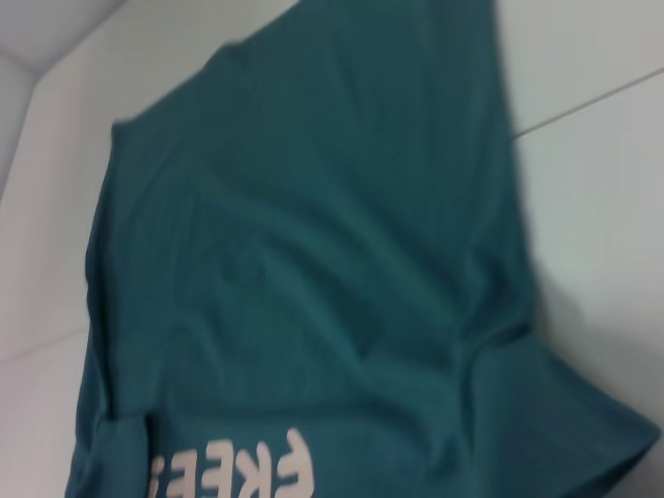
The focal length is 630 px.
* **the surface at (x=150, y=242) minus the surface at (x=598, y=173) depth (meters):** 0.301
* **the surface at (x=332, y=129) depth from viewpoint (meters):** 0.541
* **Euclidean the surface at (x=248, y=231)–the surface at (x=150, y=242) (meters):** 0.158
* **viewer distance to the surface at (x=336, y=240) (meters):** 0.481
* **d(the surface at (x=598, y=173), the surface at (x=336, y=240)) (meters):** 0.194
